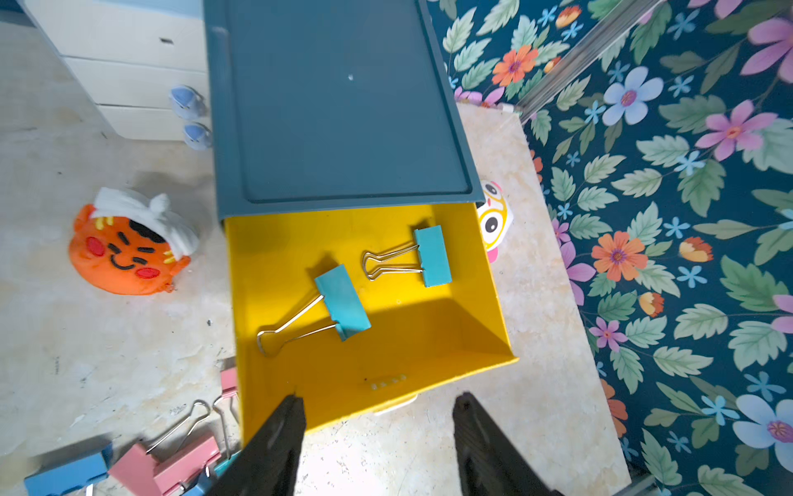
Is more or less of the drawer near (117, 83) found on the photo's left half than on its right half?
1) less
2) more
2
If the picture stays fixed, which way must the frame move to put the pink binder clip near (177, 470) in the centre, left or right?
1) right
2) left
2
